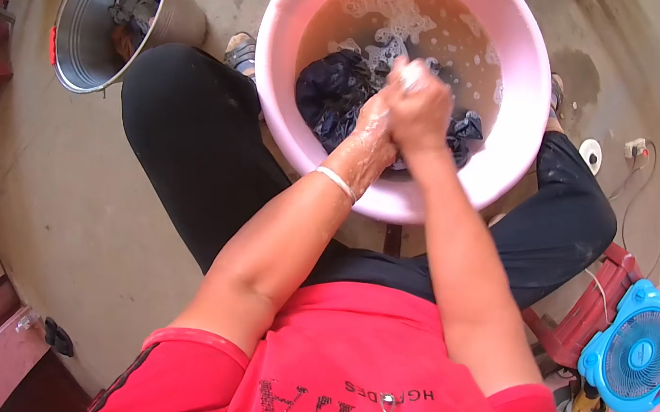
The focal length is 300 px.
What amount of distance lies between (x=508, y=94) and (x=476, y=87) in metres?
0.080

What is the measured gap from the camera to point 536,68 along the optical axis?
0.442 meters

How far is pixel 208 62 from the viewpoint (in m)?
0.242

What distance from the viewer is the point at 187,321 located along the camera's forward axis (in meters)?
0.209

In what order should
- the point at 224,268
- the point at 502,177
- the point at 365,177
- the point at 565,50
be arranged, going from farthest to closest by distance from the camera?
the point at 565,50 → the point at 502,177 → the point at 365,177 → the point at 224,268

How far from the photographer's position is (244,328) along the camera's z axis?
0.229m

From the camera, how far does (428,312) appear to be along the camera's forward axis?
33.4 centimetres

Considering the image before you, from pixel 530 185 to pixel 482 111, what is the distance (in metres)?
0.304

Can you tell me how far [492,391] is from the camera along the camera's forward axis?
196mm

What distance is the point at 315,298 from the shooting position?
333 mm

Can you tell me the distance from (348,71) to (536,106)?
1.339ft

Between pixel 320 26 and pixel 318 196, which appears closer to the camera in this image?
pixel 318 196

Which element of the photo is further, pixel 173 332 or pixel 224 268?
pixel 224 268

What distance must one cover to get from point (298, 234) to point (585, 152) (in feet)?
3.116

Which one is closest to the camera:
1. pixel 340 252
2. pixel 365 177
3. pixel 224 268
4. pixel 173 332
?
pixel 173 332

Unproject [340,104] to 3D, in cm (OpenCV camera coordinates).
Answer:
(2.1, -20.7, 57.9)

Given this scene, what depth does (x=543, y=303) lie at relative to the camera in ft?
2.905

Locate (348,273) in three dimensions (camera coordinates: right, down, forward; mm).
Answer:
(22, 84, 359)

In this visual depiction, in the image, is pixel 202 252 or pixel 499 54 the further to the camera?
pixel 499 54

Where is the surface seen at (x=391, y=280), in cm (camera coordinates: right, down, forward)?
(7.5, 9.1, 34.8)

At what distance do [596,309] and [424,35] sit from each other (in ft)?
2.857

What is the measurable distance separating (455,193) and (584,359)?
2.753ft

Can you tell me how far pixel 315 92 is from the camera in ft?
1.817
